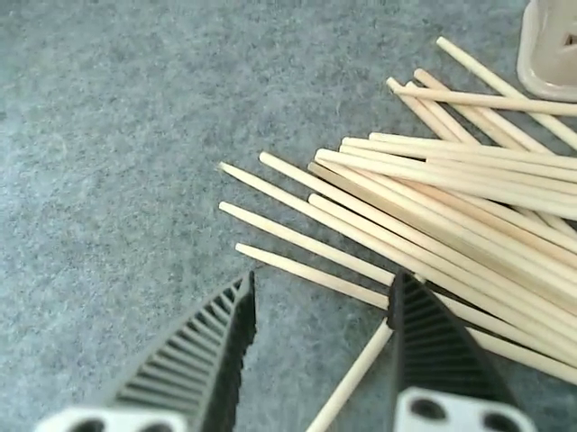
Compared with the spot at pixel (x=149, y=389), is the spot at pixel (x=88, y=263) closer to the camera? no
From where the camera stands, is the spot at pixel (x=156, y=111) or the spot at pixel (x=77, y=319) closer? spot at pixel (x=77, y=319)
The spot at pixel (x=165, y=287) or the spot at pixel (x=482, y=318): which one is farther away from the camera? spot at pixel (x=165, y=287)
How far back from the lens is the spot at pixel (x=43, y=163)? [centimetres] 25.7
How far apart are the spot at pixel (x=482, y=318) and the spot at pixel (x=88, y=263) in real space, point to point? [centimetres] 19.4
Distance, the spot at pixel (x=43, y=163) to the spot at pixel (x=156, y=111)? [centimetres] 7.9
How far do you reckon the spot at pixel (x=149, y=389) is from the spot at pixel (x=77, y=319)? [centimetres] 15.0
